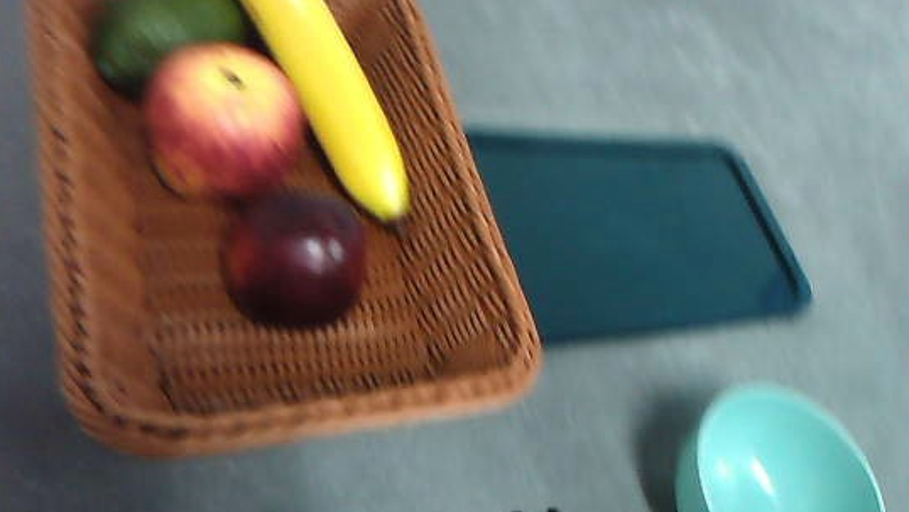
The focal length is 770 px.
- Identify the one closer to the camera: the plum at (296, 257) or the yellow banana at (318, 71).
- the plum
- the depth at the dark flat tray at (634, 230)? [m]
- 0.528 metres
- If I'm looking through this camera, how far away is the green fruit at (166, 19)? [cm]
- 37.2 centimetres
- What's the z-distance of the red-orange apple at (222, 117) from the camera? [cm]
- 34.4 centimetres
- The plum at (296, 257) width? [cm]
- 6.1 centimetres
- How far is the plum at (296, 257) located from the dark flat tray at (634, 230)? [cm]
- 26.1 centimetres
